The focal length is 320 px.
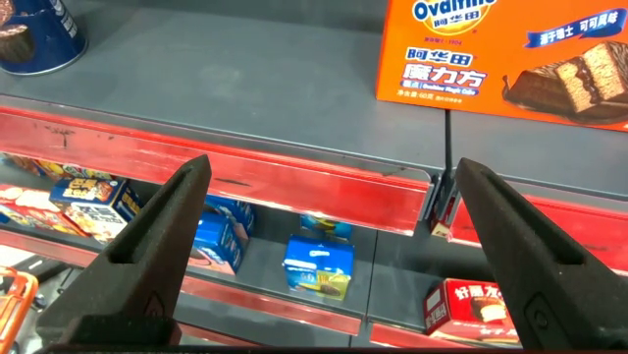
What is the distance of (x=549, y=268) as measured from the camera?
76mm

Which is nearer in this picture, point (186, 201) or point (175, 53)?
point (186, 201)

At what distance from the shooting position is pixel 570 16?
0.17 metres

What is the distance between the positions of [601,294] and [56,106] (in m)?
0.32

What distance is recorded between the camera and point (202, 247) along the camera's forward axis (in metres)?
0.51

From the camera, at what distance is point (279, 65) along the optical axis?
27.1cm

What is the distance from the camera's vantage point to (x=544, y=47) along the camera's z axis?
0.19 m

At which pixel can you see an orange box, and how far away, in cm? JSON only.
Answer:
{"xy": [510, 50], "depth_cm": 19.7}

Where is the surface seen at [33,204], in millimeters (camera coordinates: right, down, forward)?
(-468, 46, 538)

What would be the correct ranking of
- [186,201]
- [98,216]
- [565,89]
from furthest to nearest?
[98,216]
[565,89]
[186,201]

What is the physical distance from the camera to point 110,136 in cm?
23.6

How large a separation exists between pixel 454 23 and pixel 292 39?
146 millimetres

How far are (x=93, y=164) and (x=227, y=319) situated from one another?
565mm

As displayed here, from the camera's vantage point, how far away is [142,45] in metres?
0.29

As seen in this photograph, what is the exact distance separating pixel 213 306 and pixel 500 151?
69.7 centimetres

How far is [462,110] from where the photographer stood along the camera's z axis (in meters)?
0.24

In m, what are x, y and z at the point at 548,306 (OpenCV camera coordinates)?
(0.056, 0.031, 0.076)

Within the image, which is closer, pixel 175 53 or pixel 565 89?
pixel 565 89
